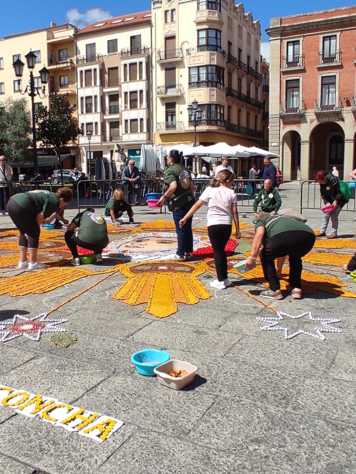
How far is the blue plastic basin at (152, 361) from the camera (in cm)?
353.5
